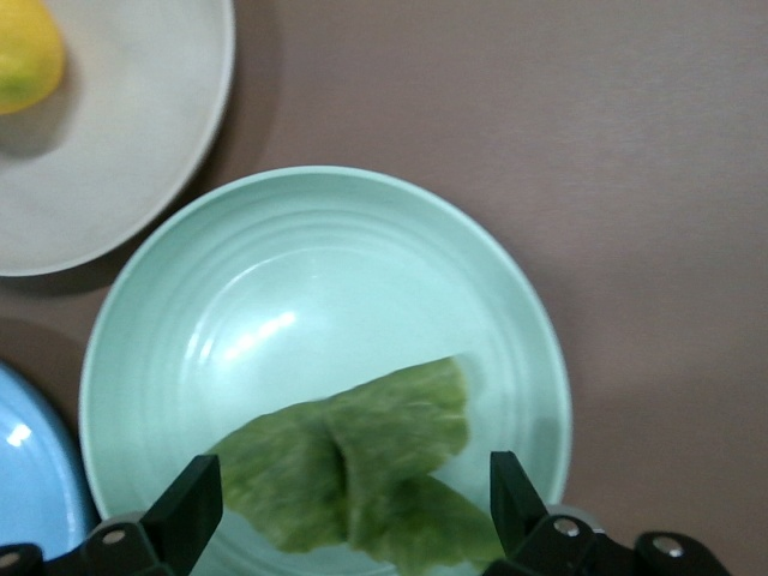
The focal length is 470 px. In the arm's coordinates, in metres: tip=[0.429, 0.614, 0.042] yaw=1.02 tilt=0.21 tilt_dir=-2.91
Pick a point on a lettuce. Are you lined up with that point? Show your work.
Lettuce: pixel (361, 468)
Going straight down, the gripper lands at: (363, 447)
Error right in the image ≈ -0.001 m
Error up in the image ≈ -0.009 m
Image right, in the arm's axes = (cos(yaw), sin(yaw)) = (cos(1.02), sin(1.02)) = (0.523, 0.852)
Image up, in the arm's axes = (-sin(yaw), cos(yaw)) = (-0.852, 0.523)
Move = error right × image right + error up × image up = -0.001 × (0.523, 0.852) + (-0.009) × (-0.852, 0.523) = (0.007, -0.006) m
New position = tip + move = (0.429, 0.614) + (0.007, -0.006) = (0.436, 0.608) m
Length of the move = √(0.007² + (-0.006)²) = 0.009 m
Lined up (within 0.02 m)? 0.009 < 0.02, so yes
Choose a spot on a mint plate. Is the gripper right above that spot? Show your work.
Mint plate: pixel (300, 277)
Going straight down, the gripper lands at: (363, 447)
Error right in the image ≈ -0.030 m
Error up in the image ≈ 0.066 m
Image right, in the arm's axes = (cos(yaw), sin(yaw)) = (cos(1.02), sin(1.02)) = (0.523, 0.852)
Image up, in the arm's axes = (-sin(yaw), cos(yaw)) = (-0.852, 0.523)
Move = error right × image right + error up × image up = -0.030 × (0.523, 0.852) + 0.066 × (-0.852, 0.523) = (-0.072, 0.009) m
New position = tip + move = (0.429, 0.614) + (-0.072, 0.009) = (0.357, 0.623) m
Length of the move = √((-0.072)² + 0.009²) = 0.073 m
Lined up (within 0.02 m)? 0.073 ≥ 0.02, so no
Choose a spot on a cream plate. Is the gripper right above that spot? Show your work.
Cream plate: pixel (131, 144)
Going straight down, the gripper lands at: (363, 447)
Error right in the image ≈ -0.110 m
Error up in the image ≈ 0.128 m
Image right, in the arm's axes = (cos(yaw), sin(yaw)) = (cos(1.02), sin(1.02)) = (0.523, 0.852)
Image up, in the arm's axes = (-sin(yaw), cos(yaw)) = (-0.852, 0.523)
Move = error right × image right + error up × image up = -0.110 × (0.523, 0.852) + 0.128 × (-0.852, 0.523) = (-0.167, -0.027) m
New position = tip + move = (0.429, 0.614) + (-0.167, -0.027) = (0.262, 0.587) m
Length of the move = √((-0.167)² + (-0.027)²) = 0.169 m
Lined up (within 0.02 m)? 0.169 ≥ 0.02, so no
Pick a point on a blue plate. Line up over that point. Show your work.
Blue plate: pixel (31, 480)
Going straight down, the gripper lands at: (363, 447)
Error right in the image ≈ -0.155 m
Error up in the image ≈ -0.024 m
Image right, in the arm's axes = (cos(yaw), sin(yaw)) = (cos(1.02), sin(1.02)) = (0.523, 0.852)
Image up, in the arm's axes = (-sin(yaw), cos(yaw)) = (-0.852, 0.523)
Move = error right × image right + error up × image up = -0.155 × (0.523, 0.852) + (-0.024) × (-0.852, 0.523) = (-0.061, -0.145) m
New position = tip + move = (0.429, 0.614) + (-0.061, -0.145) = (0.368, 0.469) m
Length of the move = √((-0.061)² + (-0.145)²) = 0.157 m
Lined up before the move (within 0.02 m)? 0.157 ≥ 0.02, so no
